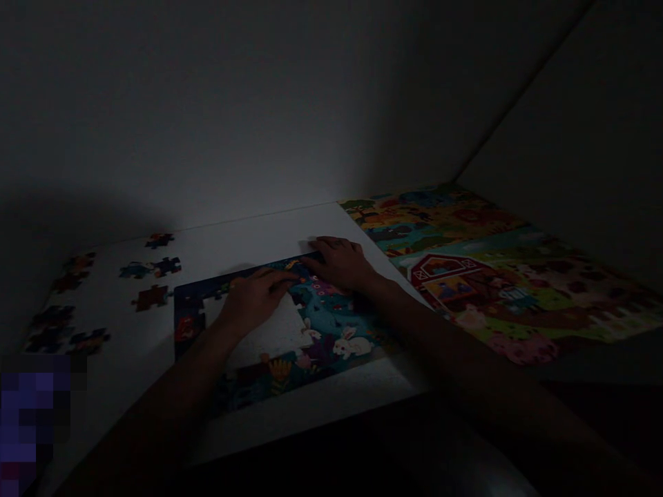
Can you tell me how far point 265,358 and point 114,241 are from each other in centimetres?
44.8

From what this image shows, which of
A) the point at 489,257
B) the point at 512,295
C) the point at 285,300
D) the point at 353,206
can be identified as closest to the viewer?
the point at 285,300

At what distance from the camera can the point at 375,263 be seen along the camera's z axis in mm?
394

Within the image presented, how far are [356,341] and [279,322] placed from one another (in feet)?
0.358

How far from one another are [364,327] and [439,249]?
0.795 ft

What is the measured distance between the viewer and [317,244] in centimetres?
39.8

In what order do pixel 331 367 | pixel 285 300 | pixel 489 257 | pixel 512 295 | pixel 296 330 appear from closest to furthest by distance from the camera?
pixel 331 367, pixel 296 330, pixel 285 300, pixel 512 295, pixel 489 257

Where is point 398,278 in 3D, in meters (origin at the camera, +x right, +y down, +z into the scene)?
(0.105, 0.065, 0.376)

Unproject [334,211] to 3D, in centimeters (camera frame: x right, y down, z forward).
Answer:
(0.6, -11.0, 49.6)

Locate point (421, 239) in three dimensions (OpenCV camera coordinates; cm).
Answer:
(16.8, -2.2, 45.1)

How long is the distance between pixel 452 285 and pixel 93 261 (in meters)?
0.656

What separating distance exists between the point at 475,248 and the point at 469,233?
49mm

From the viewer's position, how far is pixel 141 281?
329 mm

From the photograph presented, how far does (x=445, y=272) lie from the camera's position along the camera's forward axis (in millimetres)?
396

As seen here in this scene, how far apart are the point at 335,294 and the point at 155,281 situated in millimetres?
314

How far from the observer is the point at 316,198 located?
1.663ft

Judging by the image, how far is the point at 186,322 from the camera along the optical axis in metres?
0.287

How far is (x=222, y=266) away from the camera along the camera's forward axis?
36.2 cm

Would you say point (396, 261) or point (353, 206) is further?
point (353, 206)

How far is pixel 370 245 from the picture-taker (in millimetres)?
428

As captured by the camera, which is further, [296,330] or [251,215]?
[251,215]

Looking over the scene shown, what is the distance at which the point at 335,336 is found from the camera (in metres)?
0.295
